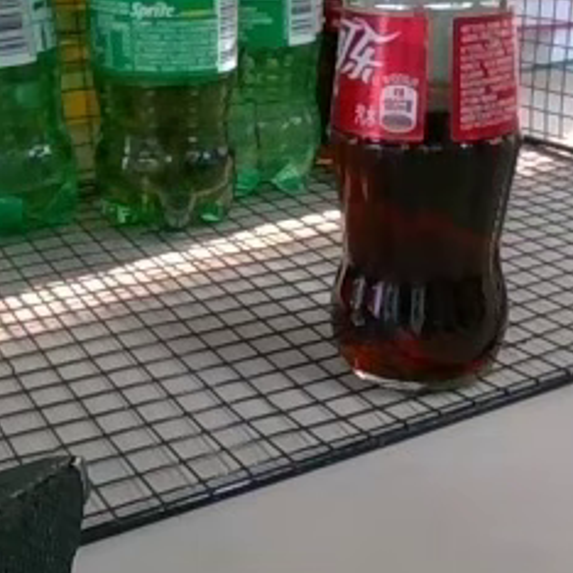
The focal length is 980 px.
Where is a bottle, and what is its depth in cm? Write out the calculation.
Pixel: (424, 118)
Opposite edges: (334, 108), (517, 108)
Size in pixels = 517 - 334 = 183 px
True size ≈ 5.4 cm
Depth = focal length · true size / size in pixels = 980 · 5.4 / 183 = 28.9 cm
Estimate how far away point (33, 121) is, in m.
0.404
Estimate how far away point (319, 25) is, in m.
0.463
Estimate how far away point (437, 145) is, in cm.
27.4
